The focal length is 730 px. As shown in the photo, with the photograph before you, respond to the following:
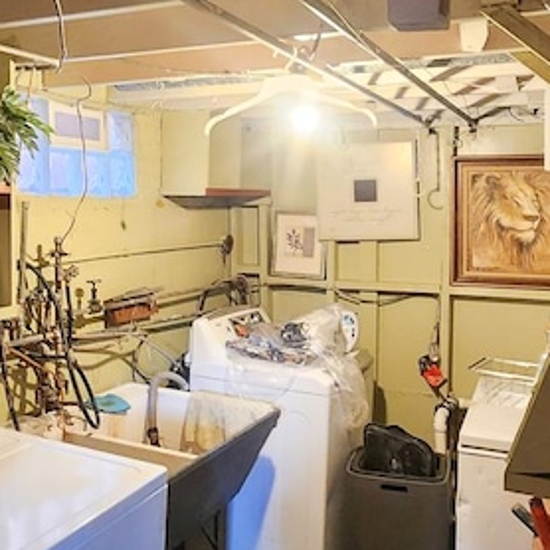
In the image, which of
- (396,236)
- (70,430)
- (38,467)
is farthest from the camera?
(396,236)

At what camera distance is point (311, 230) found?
4430 millimetres

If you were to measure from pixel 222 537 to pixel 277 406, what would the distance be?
2.15ft

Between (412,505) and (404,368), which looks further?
(404,368)

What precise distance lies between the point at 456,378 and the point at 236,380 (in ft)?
4.63

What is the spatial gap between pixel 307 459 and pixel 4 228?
1717 mm

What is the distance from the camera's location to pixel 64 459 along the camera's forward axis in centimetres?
191

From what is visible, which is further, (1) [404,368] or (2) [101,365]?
(1) [404,368]

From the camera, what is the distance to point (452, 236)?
414 centimetres

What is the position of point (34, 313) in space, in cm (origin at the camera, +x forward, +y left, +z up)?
(283, 96, -15)

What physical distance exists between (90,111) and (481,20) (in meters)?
1.88

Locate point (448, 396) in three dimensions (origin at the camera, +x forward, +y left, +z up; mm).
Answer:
(4089, -926, -656)

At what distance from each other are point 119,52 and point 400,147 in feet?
7.68

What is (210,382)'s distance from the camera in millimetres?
3438

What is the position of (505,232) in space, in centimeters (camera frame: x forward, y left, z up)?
(405, -122, 23)

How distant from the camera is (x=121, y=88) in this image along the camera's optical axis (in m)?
3.19

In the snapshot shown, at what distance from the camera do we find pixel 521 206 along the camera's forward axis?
4000mm

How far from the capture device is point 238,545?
345 centimetres

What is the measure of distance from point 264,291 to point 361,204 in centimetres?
81

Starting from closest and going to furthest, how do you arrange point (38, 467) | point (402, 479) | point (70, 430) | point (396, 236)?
point (38, 467) → point (70, 430) → point (402, 479) → point (396, 236)

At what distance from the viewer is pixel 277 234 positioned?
4502 mm

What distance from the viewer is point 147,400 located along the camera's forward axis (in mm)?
3270

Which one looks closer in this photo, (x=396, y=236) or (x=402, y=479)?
(x=402, y=479)
